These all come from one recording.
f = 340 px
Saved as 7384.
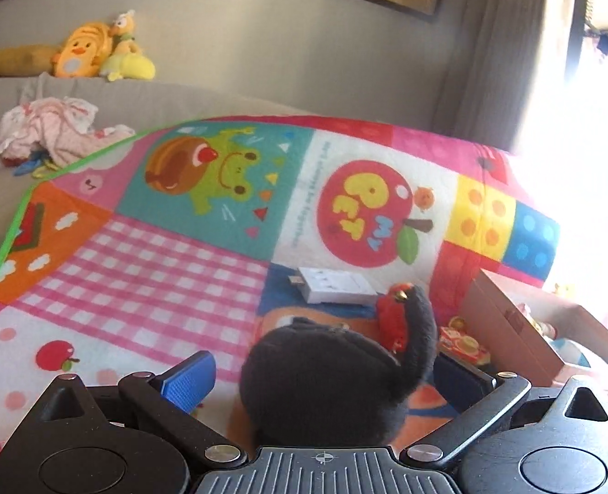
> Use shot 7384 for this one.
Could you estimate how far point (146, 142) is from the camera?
40.6 cm
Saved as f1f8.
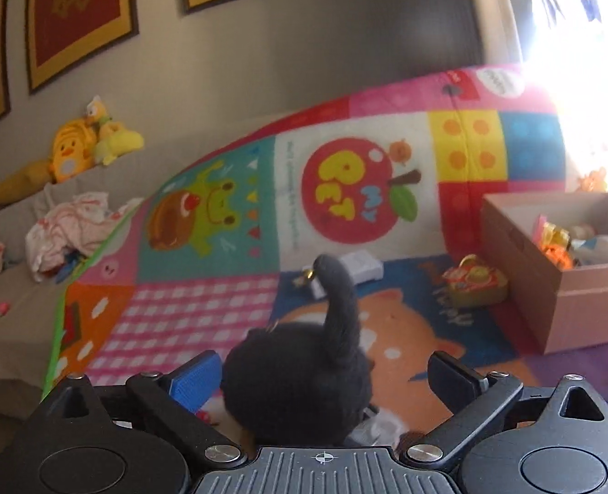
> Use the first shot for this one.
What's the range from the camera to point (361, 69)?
111.1 cm
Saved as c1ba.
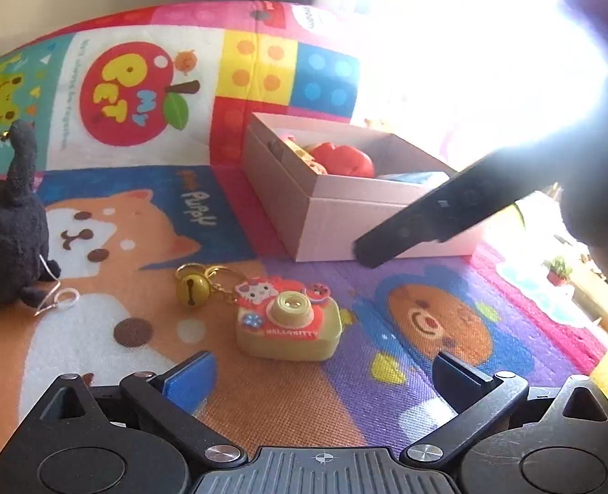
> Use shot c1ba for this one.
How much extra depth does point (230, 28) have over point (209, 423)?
23.8 cm
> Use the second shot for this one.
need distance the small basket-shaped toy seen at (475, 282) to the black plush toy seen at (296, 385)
19.6 cm
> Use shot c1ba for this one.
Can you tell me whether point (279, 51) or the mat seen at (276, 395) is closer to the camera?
the mat seen at (276, 395)
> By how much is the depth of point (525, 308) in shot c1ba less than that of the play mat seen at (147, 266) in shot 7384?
5.2 cm
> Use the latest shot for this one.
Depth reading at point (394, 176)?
33.4 cm
